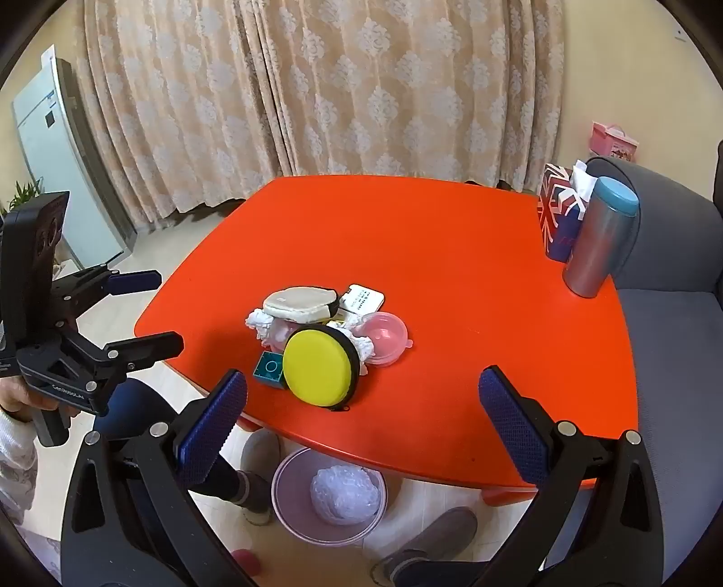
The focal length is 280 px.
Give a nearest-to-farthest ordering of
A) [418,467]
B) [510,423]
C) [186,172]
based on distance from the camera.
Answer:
[510,423] → [418,467] → [186,172]

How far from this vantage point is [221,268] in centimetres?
42.6

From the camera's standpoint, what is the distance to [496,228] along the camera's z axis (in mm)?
410

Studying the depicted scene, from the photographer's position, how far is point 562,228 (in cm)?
30.6

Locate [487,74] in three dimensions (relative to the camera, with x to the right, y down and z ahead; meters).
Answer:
(0.518, -0.896, 0.790)

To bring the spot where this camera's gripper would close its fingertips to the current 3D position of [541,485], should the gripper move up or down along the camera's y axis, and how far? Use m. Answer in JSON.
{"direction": "down", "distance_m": 0.018}

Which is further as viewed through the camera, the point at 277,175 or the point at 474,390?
the point at 277,175

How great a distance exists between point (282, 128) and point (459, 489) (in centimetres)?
144.7

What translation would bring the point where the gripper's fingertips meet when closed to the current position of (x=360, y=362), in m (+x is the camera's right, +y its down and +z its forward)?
(-0.002, 0.027, 0.115)

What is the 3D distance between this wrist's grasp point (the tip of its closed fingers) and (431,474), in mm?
149

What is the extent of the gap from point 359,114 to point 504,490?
1308mm

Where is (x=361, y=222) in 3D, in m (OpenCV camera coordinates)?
(0.000, -0.118, 0.458)

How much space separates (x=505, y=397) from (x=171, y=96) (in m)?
1.635

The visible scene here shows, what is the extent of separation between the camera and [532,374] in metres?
0.242

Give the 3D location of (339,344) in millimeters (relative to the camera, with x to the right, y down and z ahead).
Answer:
(-19, 43, 231)

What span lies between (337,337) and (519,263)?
285mm

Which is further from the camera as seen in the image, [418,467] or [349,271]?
[349,271]

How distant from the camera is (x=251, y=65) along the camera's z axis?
32.43 inches

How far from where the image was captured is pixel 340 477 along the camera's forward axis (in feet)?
1.800

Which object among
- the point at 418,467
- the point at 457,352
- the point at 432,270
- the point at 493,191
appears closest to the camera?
the point at 418,467

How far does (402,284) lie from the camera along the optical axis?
1.155ft

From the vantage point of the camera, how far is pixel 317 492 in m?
0.524

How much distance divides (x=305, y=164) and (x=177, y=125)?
787 mm

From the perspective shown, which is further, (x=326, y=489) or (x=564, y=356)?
(x=326, y=489)

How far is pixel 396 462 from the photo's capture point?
209 millimetres

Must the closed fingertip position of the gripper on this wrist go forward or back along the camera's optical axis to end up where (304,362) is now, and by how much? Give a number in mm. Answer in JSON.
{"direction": "forward", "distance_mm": 109}

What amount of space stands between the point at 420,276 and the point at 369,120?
101.4 centimetres
